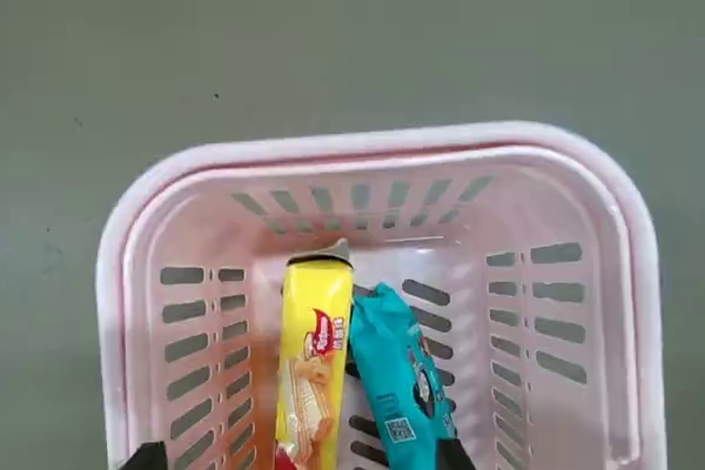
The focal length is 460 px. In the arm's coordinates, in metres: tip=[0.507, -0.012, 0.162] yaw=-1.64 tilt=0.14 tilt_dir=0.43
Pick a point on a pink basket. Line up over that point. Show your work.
Pink basket: pixel (368, 141)
Spot straight below the gripper: (321, 399)
Gap right in the picture ~ 0.023 m
Gap up in the picture ~ 0.104 m
Picture right, in the arm's axes = (cos(yaw), sin(yaw)) = (cos(-1.64), sin(-1.64)) = (-0.069, -0.998)
Picture up, in the arm's axes = (-sin(yaw), cos(yaw)) = (0.998, -0.069)
Move = gap right * picture right + gap up * picture up = 0.023 * (-0.069, -0.998) + 0.104 * (0.998, -0.069) = (0.102, -0.030) m
Target = tip + move = (0.507, -0.012) + (0.102, -0.030) = (0.609, -0.042) m
Length of the move = sqrt(0.102**2 + (-0.030)**2) = 0.106 m
Lined up to begin with (within 0.02 m)? 0.106 >= 0.02, so no
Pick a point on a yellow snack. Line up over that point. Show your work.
Yellow snack: pixel (307, 405)
Spot straight below the gripper: (321, 399)
Gap right in the picture ~ -0.007 m
Gap up in the picture ~ -0.003 m
Picture right, in the arm's axes = (cos(yaw), sin(yaw)) = (cos(-1.64), sin(-1.64)) = (-0.069, -0.998)
Picture up, in the arm's axes = (-sin(yaw), cos(yaw)) = (0.998, -0.069)
Move = gap right * picture right + gap up * picture up = -0.007 * (-0.069, -0.998) + (-0.003) * (0.998, -0.069) = (-0.003, 0.007) m
Target = tip + move = (0.507, -0.012) + (-0.003, 0.007) = (0.504, -0.005) m
Length of the move = sqrt((-0.003)**2 + 0.007**2) = 0.008 m
Lined up to begin with (within 0.02 m)? 0.008 < 0.02, so yes
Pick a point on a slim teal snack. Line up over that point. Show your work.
Slim teal snack: pixel (407, 393)
Spot straight below the gripper: (321, 399)
Gap right in the picture ~ 0.045 m
Gap up in the picture ~ -0.008 m
Picture right, in the arm's axes = (cos(yaw), sin(yaw)) = (cos(-1.64), sin(-1.64)) = (-0.069, -0.998)
Picture up, in the arm's axes = (-sin(yaw), cos(yaw)) = (0.998, -0.069)
Move = gap right * picture right + gap up * picture up = 0.045 * (-0.069, -0.998) + (-0.008) * (0.998, -0.069) = (-0.011, -0.044) m
Target = tip + move = (0.507, -0.012) + (-0.011, -0.044) = (0.496, -0.056) m
Length of the move = sqrt((-0.011)**2 + (-0.044)**2) = 0.045 m
Lined up to begin with (within 0.02 m)? 0.045 >= 0.02, so no
